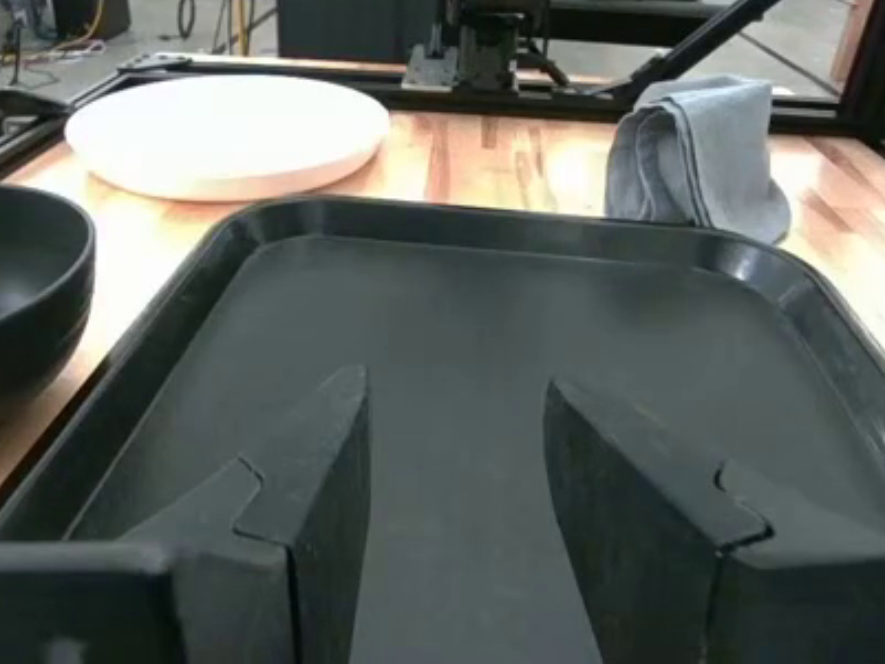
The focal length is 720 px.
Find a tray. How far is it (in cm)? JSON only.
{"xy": [484, 303], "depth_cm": 40.5}
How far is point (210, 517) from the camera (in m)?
0.062
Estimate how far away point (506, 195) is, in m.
0.551
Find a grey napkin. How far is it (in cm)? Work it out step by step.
Pixel: (689, 157)
Endpoints: (617, 137), (769, 162)
Size in the image = √((769 - 617)² + (162 - 137)²) = 154 px
Physical size ≈ 10.6 cm
Depth = focal length × physical size / size in the image = 720 × 10.6 / 154 = 49.6 cm
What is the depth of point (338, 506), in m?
0.076
